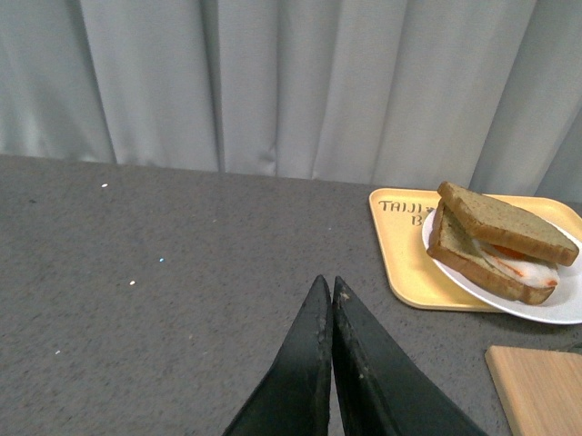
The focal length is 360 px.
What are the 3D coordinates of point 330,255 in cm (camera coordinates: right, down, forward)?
(5.1, 4.1, 45.9)

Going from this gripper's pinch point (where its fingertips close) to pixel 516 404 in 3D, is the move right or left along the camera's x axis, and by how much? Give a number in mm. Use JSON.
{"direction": "right", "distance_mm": 180}

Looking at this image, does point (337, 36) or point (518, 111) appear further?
point (518, 111)

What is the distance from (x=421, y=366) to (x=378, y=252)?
16.3cm

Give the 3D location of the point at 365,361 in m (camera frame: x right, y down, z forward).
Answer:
(0.014, 0.026, 0.068)

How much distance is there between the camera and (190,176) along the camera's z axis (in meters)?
0.594

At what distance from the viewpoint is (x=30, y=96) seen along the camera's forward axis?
532 millimetres

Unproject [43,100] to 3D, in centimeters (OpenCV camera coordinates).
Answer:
(-37.0, -18.4, 53.8)

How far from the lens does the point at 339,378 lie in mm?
83

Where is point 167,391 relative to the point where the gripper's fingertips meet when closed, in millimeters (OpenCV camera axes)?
(-115, 124, 205)

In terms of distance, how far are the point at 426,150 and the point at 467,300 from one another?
247 millimetres

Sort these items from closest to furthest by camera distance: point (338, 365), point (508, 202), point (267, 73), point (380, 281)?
point (338, 365) < point (380, 281) < point (267, 73) < point (508, 202)

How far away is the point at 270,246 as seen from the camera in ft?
1.526

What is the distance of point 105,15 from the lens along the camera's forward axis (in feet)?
1.528

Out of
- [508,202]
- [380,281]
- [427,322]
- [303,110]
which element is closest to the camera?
[427,322]

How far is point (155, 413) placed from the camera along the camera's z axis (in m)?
0.291

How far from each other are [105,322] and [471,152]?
21.12 inches

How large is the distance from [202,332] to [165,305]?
55 mm

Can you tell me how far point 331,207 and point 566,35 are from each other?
1.202 ft

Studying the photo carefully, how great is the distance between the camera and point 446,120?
1.705 feet

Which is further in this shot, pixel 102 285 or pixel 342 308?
pixel 102 285

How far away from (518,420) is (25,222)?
0.593 metres

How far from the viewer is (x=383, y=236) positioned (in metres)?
0.491

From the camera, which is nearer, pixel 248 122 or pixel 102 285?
pixel 102 285

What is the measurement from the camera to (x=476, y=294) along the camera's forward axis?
0.367m

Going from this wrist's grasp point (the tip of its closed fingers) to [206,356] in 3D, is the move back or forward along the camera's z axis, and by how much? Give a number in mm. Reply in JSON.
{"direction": "forward", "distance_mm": 233}

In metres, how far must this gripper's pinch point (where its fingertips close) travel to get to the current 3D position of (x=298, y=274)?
0.328
